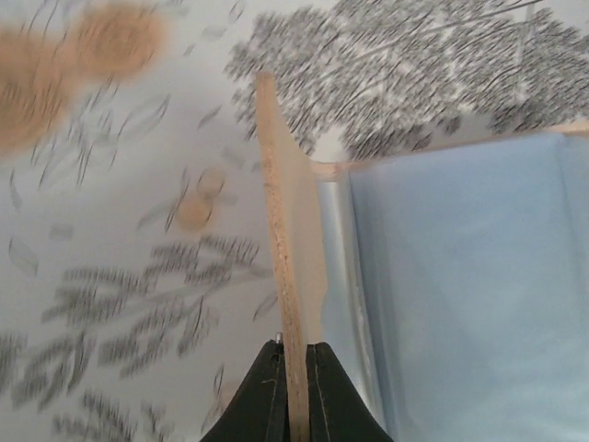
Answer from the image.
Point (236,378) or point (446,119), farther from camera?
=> point (446,119)
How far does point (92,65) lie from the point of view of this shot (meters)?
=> 0.137
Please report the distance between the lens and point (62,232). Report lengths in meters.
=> 0.127
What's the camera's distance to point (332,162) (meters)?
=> 0.138
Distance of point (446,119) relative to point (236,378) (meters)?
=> 0.115
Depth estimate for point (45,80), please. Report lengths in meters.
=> 0.135
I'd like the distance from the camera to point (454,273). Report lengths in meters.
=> 0.126
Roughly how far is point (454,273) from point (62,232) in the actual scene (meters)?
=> 0.126
